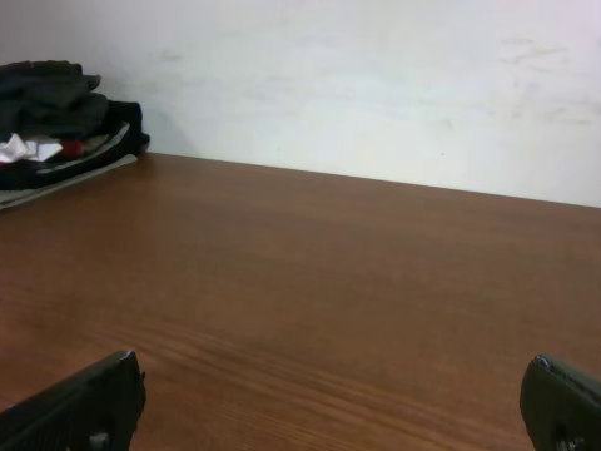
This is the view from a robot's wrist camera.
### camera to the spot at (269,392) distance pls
Its depth is about 12 in.

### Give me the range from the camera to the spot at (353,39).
Maybe 22 in.

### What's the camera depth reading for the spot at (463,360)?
Estimated at 12 in.

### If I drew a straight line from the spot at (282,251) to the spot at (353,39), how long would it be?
My estimate is 13 in.

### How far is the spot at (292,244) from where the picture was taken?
Its depth is about 19 in.

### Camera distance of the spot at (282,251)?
Somewhere near 19 in.

